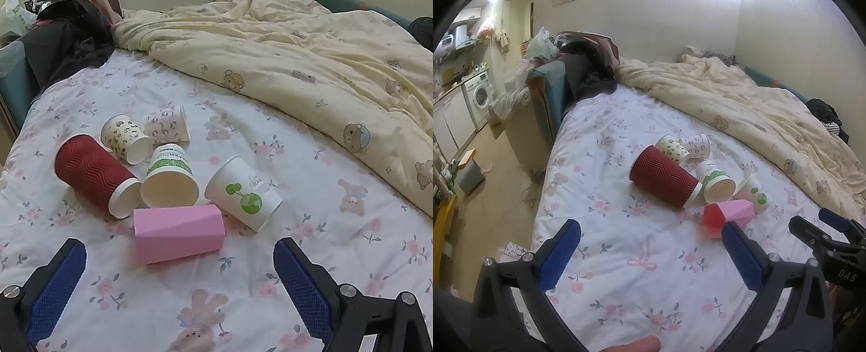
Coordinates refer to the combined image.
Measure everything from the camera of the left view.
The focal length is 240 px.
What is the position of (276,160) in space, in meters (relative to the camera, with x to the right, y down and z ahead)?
(0.095, -0.023, 0.374)

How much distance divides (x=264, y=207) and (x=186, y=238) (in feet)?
0.312

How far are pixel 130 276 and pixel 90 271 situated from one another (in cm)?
5.4

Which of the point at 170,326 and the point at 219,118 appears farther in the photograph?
the point at 219,118

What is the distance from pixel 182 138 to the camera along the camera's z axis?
406 millimetres

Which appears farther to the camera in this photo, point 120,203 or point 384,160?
point 384,160

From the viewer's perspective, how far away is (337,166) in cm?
35.9

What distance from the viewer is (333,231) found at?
28.6cm

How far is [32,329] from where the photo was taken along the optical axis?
49mm

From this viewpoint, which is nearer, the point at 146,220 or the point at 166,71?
the point at 146,220

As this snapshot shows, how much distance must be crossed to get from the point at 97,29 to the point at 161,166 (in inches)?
41.00

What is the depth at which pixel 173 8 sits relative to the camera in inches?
43.77

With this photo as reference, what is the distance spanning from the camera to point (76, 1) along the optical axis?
77.6 cm

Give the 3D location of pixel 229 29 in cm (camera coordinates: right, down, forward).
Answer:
(5.8, -47.5, 68.7)

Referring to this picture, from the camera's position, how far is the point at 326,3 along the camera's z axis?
102.7 cm

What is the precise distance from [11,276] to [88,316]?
14.1cm

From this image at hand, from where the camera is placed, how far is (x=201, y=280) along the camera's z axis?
0.254 metres
